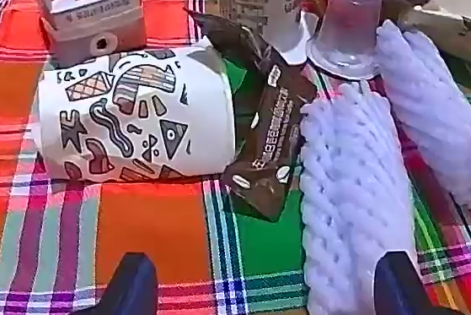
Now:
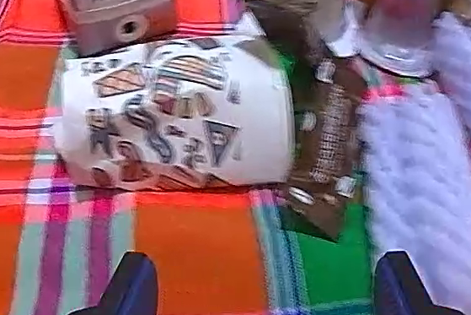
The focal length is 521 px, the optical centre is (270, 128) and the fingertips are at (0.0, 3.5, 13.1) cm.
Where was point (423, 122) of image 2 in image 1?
[354, 116]
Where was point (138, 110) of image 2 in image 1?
[102, 112]
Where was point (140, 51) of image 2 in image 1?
[105, 62]
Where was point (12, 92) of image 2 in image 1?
[0, 102]
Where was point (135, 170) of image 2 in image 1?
[101, 163]
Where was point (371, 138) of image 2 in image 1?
[309, 132]
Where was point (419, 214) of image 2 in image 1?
[343, 194]
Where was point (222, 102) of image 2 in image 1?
[174, 103]
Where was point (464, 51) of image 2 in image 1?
[399, 53]
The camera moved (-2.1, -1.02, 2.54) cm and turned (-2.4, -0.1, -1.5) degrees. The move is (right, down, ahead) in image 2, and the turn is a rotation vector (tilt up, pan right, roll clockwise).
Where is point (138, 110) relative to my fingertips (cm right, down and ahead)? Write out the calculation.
Match in image 1: (102, 112)
Lens distortion: too large to triangulate
Depth by eye: about 17.0 cm
Right of the camera = (x - centre x) * depth / focal length = (138 - 270) * 17.0 / 521 = -4.3 cm
Down from the camera = (y - centre y) * depth / focal length = (110 - 128) * 17.0 / 521 = -0.6 cm
From the fingertips = (right, down, depth) - fingertips = (-4.3, -0.6, 17.0) - (0.0, 3.5, 13.1) = (-4.3, -4.1, 3.9) cm
Would the fingertips close on that exact spot? no
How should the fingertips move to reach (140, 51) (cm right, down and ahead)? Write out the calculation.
Match in image 1: (105, 62)
Lens distortion: too large to triangulate
Depth by eye: about 18.0 cm
Right of the camera: about -4.7 cm
Down from the camera: about -2.7 cm
From the fingertips = (right, down, depth) - fingertips = (-4.7, -2.7, 18.0) - (0.0, 3.5, 13.1) = (-4.7, -6.2, 4.9) cm
Would the fingertips close on that exact spot? no
